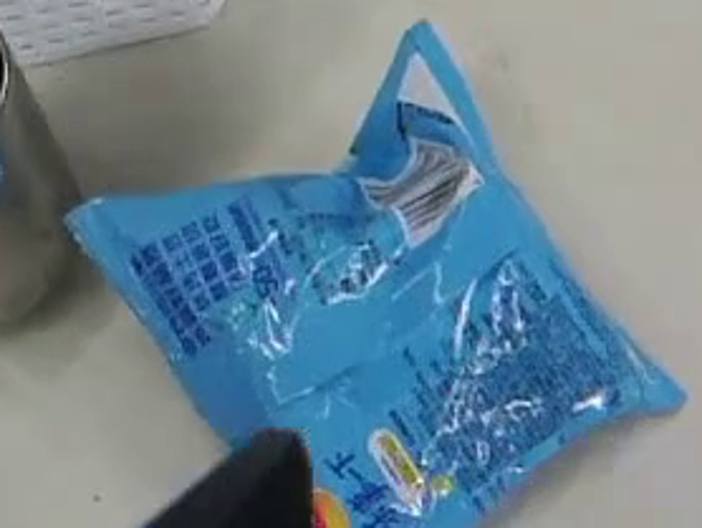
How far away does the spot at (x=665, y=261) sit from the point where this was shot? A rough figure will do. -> roughly 37 cm
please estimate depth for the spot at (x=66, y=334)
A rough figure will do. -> roughly 38 cm
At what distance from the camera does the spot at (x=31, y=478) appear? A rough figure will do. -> roughly 36 cm
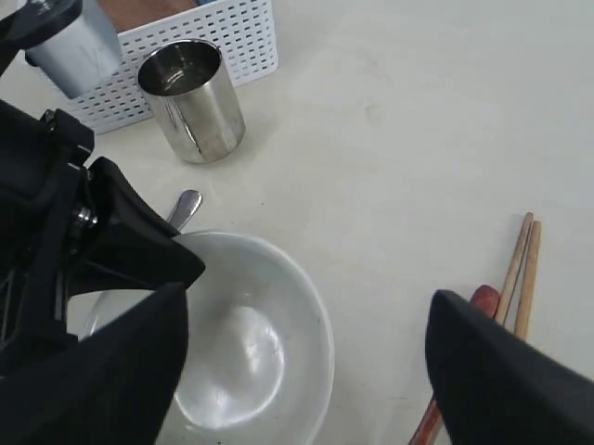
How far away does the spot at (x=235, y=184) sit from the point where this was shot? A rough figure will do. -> roughly 37 cm
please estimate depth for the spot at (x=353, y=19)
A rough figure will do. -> roughly 48 cm
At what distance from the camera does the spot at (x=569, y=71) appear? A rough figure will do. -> roughly 39 cm
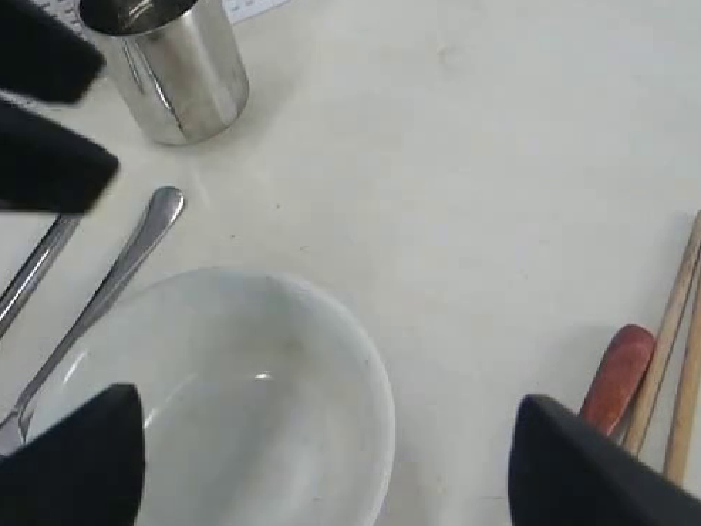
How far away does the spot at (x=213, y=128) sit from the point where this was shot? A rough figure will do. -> roughly 37 cm
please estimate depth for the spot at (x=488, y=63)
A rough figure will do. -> roughly 38 cm
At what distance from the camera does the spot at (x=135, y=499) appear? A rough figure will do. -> roughly 11 cm
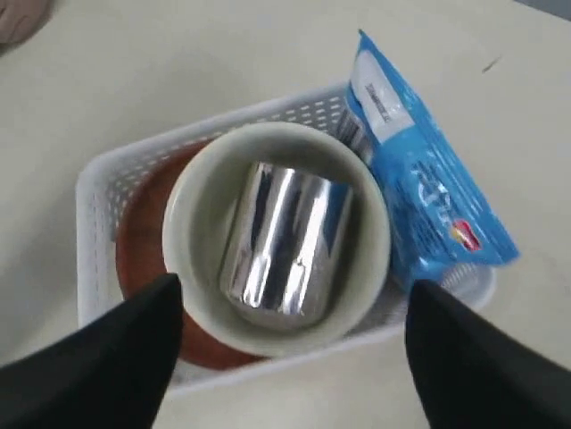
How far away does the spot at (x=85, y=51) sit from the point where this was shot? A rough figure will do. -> roughly 45 cm
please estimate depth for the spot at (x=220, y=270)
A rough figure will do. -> roughly 26 cm
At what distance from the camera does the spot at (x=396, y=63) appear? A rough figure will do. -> roughly 38 cm
